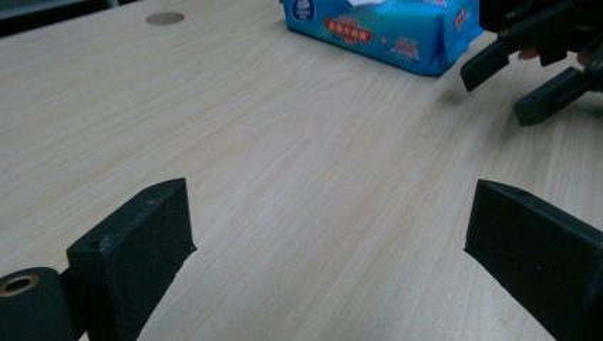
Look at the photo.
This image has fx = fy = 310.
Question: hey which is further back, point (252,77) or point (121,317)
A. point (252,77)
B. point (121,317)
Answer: A

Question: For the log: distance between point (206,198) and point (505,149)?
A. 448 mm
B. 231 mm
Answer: B

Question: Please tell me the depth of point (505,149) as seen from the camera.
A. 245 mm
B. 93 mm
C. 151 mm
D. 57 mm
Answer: A

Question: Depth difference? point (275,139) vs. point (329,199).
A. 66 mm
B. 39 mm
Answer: B

